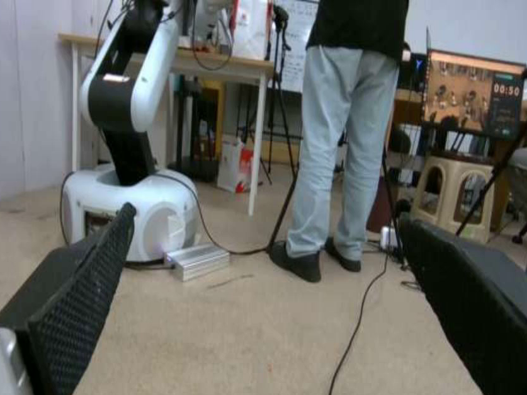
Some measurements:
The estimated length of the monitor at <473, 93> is 0.5 m.
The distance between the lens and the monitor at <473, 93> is 1.7 m.
